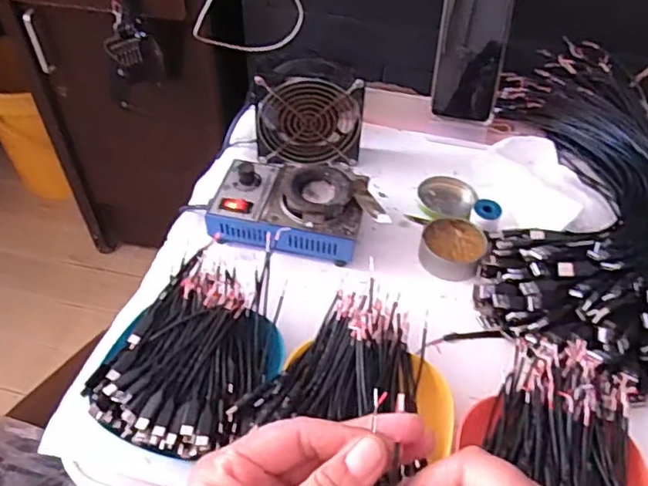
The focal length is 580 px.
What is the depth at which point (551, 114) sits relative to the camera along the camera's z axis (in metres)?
0.732

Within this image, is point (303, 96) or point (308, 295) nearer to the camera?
point (308, 295)

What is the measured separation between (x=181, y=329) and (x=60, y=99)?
693mm

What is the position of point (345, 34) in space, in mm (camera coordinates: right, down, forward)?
(28, -275, 768)

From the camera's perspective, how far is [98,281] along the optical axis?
116.5 cm

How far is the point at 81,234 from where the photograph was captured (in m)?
1.276

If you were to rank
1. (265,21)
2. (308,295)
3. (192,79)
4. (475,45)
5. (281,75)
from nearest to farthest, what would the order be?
(308,295) → (281,75) → (475,45) → (265,21) → (192,79)

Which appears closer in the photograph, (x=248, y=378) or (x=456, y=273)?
(x=248, y=378)

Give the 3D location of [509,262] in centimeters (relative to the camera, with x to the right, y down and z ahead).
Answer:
(18.2, 1.9, 57.1)

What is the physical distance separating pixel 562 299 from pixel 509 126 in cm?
30.8

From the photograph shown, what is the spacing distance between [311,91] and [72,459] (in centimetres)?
41.3

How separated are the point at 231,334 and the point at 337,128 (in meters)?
0.309

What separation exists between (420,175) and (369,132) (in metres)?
0.093

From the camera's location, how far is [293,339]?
1.671 feet

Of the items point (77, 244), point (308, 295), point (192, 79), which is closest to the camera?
point (308, 295)

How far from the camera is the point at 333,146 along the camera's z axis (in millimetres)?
674

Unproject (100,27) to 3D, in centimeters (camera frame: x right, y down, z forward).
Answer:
(-33.8, -32.7, 88.2)

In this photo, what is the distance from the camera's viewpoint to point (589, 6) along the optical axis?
68.8 cm

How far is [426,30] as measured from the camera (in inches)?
29.68

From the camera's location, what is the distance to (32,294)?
3.827ft

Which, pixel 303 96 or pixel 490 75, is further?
pixel 490 75

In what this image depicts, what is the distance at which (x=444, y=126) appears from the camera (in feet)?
2.420

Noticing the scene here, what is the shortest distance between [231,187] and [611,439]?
404 mm
